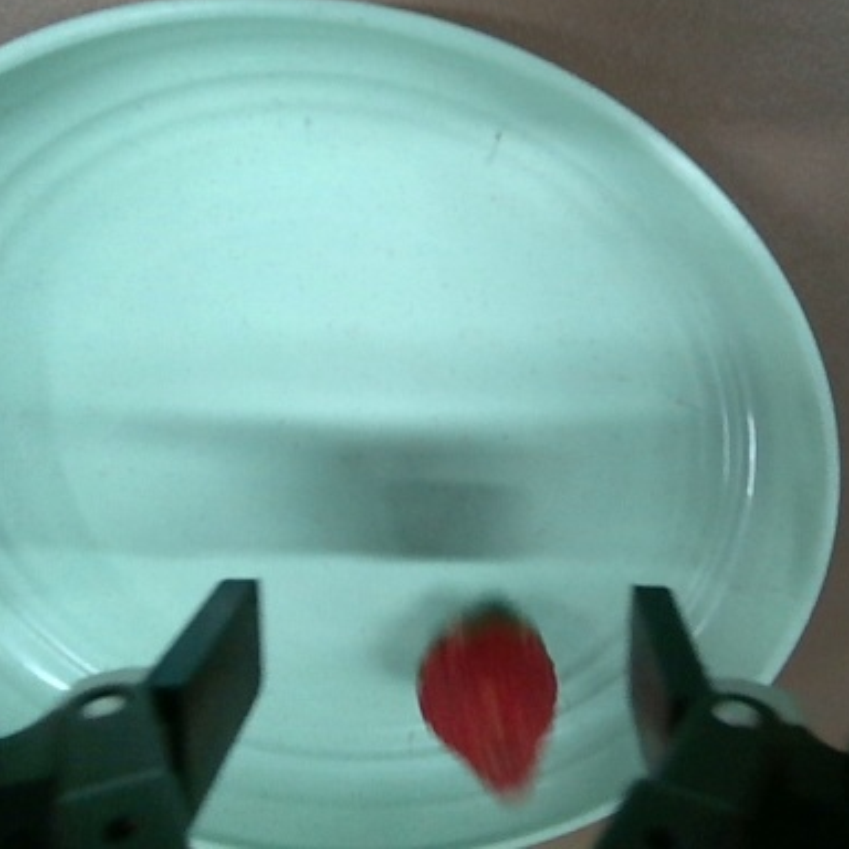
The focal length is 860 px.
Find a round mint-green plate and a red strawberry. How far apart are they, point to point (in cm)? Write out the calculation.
Round mint-green plate: pixel (321, 297), depth ≈ 16.6 cm
Red strawberry: pixel (487, 688), depth ≈ 19.0 cm
Gap in the image plane ≈ 9.2 cm
Depth gap = 19.0 - 16.6 = 2.4 cm
Distance = √(gap in the image plane² + depth gap²) = √(9.2² + 2.4²) = 9.5 cm
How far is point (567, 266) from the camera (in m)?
0.163
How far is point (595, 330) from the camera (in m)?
0.169
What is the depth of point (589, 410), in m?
0.176
